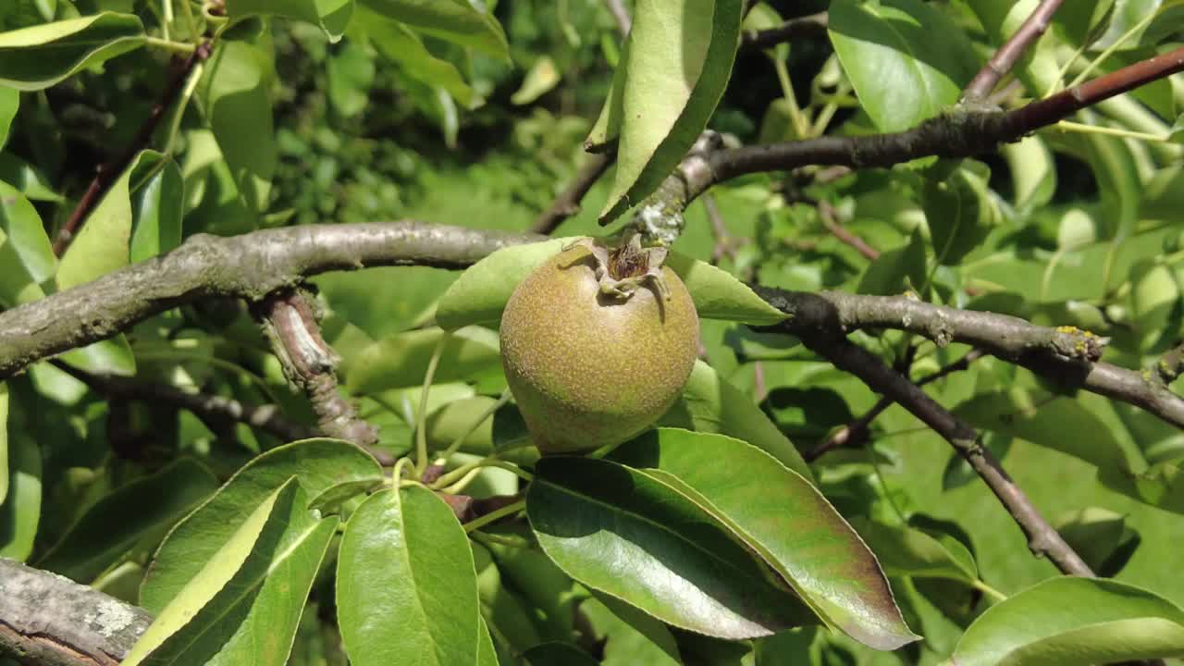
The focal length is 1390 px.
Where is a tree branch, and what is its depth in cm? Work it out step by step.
Position in the image: (956, 441)
Opposite edges: (817, 306), (1091, 573)
Apparent size = √((1091 − 817)² + (573 − 306)²) = 383 px
Actual size ≈ 9.4 cm
Distance from the camera = focal length × actual size ÷ apparent size = 1390 × 9.4 ÷ 383 = 34.1 cm
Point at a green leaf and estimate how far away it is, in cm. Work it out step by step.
Position in the image: (528, 257)
Opposite edges: (452, 283), (786, 316)
Apparent size = √((786 − 452)² + (316 − 283)²) = 336 px
Actual size ≈ 7.0 cm
Distance from the camera = focal length × actual size ÷ apparent size = 1390 × 7.0 ÷ 336 = 29.0 cm
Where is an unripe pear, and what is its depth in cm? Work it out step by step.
Position in the image: (598, 345)
Opposite edges: (539, 447), (652, 250)
Apparent size = √((652 − 539)² + (447 − 250)²) = 227 px
Actual size ≈ 4.4 cm
Distance from the camera = focal length × actual size ÷ apparent size = 1390 × 4.4 ÷ 227 = 26.9 cm
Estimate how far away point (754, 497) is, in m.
0.27
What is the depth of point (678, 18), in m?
0.25
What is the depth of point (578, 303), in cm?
26.6
